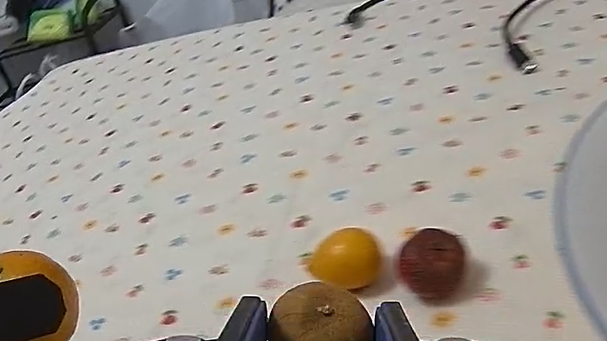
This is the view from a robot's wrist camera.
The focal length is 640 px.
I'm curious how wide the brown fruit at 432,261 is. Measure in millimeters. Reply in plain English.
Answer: Approximately 25 millimeters.
